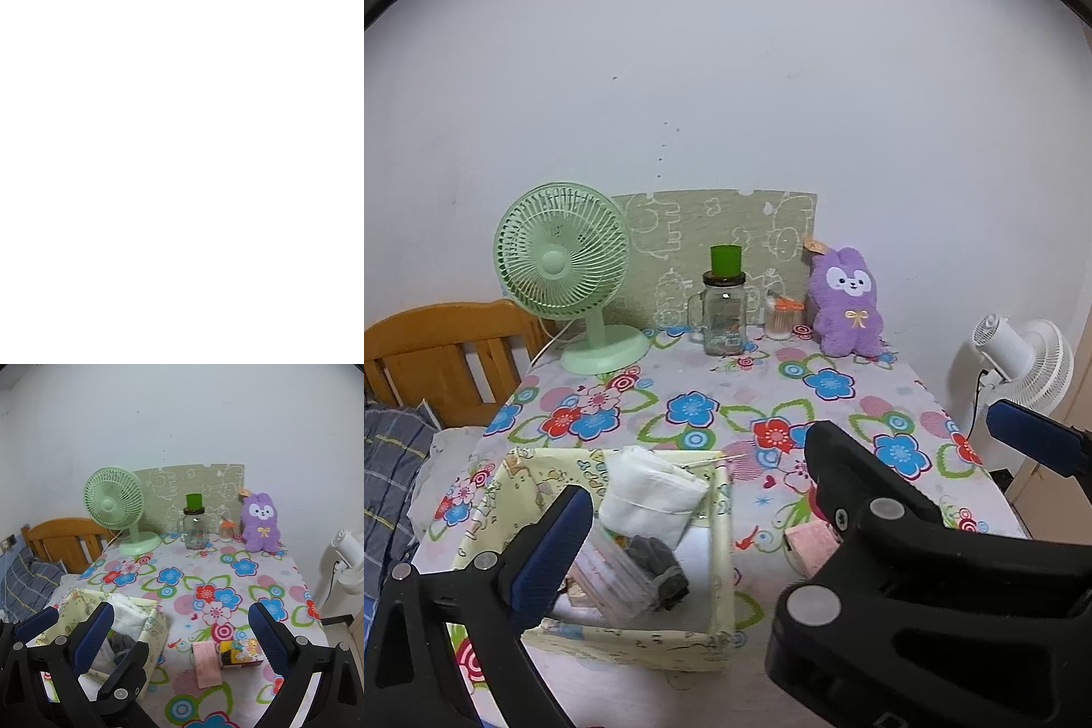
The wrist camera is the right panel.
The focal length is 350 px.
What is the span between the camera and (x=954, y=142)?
526 millimetres

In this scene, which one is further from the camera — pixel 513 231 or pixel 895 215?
pixel 895 215

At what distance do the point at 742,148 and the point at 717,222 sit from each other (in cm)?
16.1

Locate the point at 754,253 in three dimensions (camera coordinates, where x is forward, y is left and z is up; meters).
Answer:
(0.666, -0.052, 0.223)

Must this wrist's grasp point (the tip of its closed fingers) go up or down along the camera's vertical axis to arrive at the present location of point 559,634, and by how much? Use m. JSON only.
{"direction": "down", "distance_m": 0.104}

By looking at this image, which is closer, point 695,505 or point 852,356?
point 695,505

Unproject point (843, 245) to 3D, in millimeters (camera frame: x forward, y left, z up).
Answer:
(660, -237, 248)

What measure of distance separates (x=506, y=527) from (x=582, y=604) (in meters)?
0.09

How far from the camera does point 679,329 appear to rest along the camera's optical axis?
710 millimetres

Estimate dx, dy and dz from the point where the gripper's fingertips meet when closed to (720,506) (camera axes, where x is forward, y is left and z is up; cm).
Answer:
(9.2, 0.5, -5.1)

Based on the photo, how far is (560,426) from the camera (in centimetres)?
44.1

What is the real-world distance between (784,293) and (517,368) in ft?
2.17

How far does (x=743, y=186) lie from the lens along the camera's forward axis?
0.60 meters

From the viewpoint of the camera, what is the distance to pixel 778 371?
1.846ft

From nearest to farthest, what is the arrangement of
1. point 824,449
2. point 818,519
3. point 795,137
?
1. point 824,449
2. point 818,519
3. point 795,137

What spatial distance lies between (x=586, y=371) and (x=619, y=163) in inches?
15.89

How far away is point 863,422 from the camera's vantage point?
1.458 ft

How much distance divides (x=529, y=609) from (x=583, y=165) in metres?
0.71

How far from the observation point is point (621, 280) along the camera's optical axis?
19.28 inches

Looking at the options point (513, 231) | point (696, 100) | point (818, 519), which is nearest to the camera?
point (818, 519)

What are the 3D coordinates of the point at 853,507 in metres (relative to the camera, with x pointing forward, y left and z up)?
(0.068, -0.028, -0.031)

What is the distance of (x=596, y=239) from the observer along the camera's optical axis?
0.43 m

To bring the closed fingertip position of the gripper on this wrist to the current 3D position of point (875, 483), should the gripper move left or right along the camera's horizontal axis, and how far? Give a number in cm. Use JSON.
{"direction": "right", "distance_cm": 3.4}

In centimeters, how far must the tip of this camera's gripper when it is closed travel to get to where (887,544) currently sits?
8.3

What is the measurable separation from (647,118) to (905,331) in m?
0.74

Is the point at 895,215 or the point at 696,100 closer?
the point at 696,100

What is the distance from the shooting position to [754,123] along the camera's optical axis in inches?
21.03
